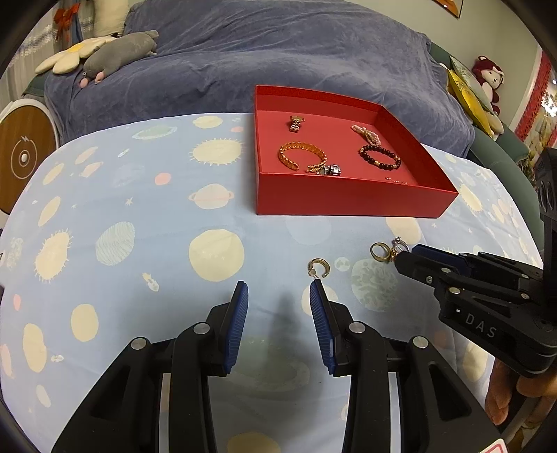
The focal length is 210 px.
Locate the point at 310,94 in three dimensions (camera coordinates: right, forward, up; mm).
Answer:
(52, 308, 237)

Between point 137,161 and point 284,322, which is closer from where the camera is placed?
point 284,322

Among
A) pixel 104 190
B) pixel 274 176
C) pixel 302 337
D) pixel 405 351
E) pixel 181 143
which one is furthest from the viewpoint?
pixel 181 143

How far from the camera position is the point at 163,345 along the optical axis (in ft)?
0.235

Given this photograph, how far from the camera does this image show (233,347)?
0.256ft

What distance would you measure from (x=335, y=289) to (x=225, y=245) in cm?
9.6

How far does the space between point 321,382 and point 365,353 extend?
8.3 centimetres

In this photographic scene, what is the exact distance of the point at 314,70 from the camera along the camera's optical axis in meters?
0.628

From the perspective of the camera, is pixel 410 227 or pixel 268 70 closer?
pixel 410 227

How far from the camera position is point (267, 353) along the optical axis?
0.427 feet

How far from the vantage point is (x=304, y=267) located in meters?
0.172

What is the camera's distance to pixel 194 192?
0.662 feet

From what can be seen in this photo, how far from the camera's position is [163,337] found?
0.123 m

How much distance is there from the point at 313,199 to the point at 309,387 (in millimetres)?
150

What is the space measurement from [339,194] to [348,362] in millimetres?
146

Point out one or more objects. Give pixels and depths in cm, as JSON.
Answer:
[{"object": "soft tablecloth", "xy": [139, 227], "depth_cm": 17.1}, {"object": "small gold ear cuff", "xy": [319, 268], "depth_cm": 17.3}, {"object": "red tray", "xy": [348, 204], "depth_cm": 19.5}]

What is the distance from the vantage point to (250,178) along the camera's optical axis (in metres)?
0.223

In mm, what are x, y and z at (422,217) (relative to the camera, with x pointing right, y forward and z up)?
(181, 230, 21)
